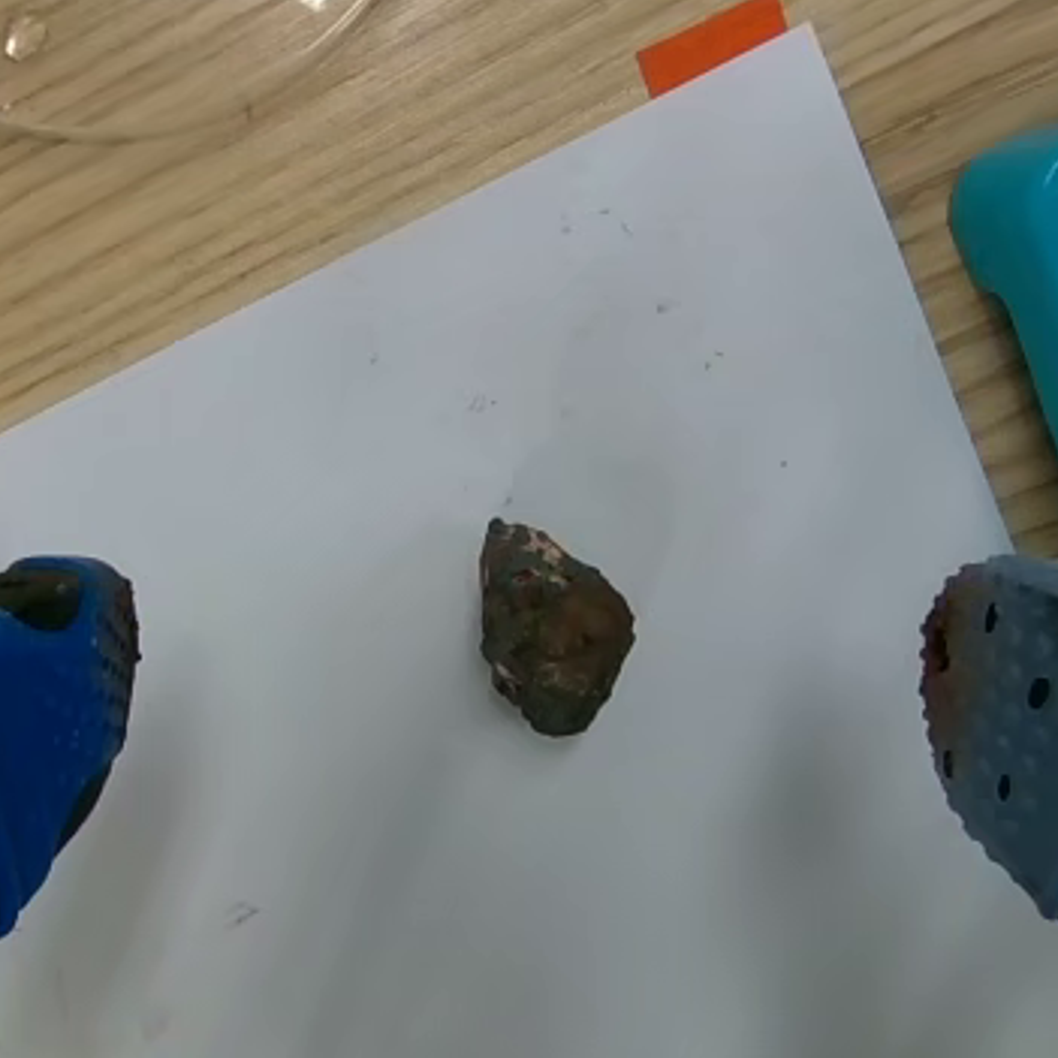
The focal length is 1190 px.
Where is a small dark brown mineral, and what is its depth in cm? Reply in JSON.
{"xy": [559, 628], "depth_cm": 14.4}
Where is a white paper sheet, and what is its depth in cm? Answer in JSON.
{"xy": [399, 1002], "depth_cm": 17.2}
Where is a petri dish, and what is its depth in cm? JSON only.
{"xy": [37, 7], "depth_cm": 14.5}
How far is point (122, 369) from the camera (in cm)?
15.4
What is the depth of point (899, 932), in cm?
17.3
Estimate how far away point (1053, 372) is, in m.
0.149
